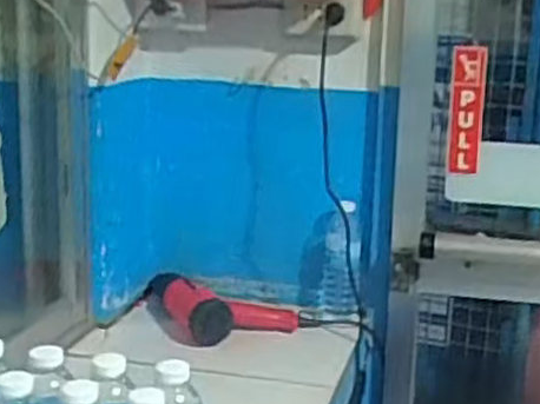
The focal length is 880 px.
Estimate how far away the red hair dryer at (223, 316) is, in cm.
145.0
